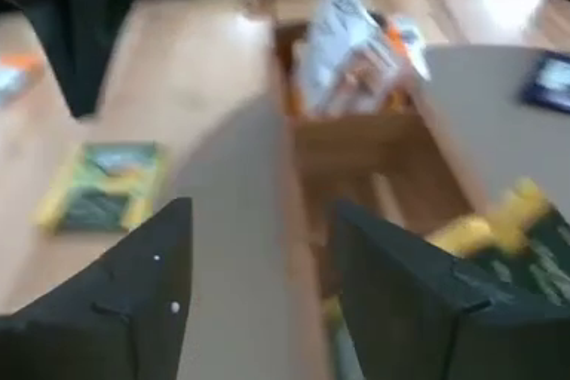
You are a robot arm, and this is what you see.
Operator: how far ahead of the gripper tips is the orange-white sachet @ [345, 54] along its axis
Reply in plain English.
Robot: Projected onto the approach axis, the distance from the fingertips to the orange-white sachet @ [345, 54] comes to 139 mm.
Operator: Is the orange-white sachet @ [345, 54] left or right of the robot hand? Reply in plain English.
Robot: With the gripper as reference, the orange-white sachet @ [345, 54] sits to the right.
